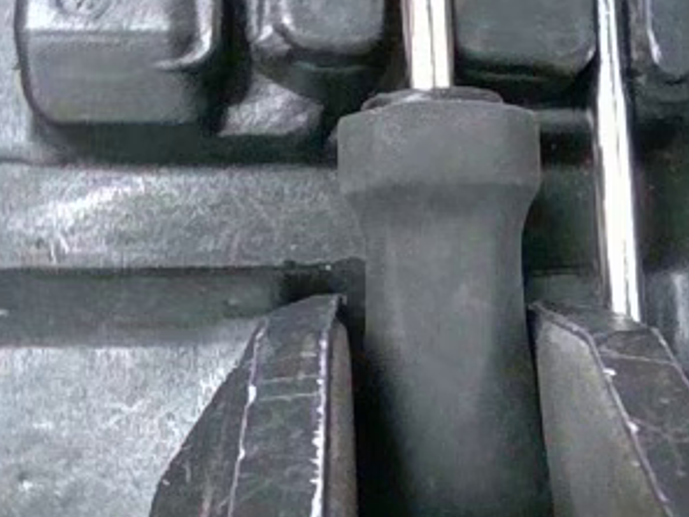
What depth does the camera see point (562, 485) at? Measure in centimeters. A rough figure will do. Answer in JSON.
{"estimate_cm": 9}
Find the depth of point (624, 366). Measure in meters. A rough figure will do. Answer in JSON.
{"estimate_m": 0.08}
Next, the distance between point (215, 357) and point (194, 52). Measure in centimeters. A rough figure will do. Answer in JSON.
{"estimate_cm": 3}
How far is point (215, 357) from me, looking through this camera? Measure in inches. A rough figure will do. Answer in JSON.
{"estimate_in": 4}
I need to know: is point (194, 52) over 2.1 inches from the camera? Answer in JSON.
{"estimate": true}
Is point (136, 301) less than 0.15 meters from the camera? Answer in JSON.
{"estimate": true}
